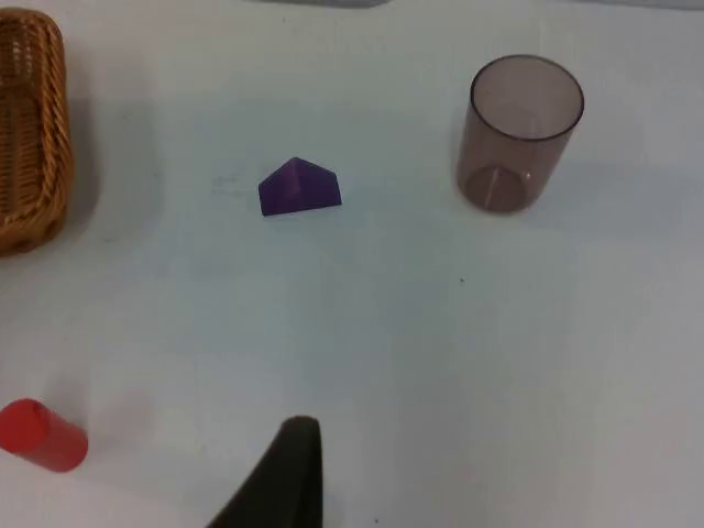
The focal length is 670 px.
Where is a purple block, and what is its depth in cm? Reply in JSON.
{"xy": [298, 188], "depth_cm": 46.6}
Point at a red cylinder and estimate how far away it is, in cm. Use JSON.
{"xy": [41, 436], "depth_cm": 35.8}
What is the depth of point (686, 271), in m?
0.465
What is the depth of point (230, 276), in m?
0.468
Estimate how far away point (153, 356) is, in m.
0.441
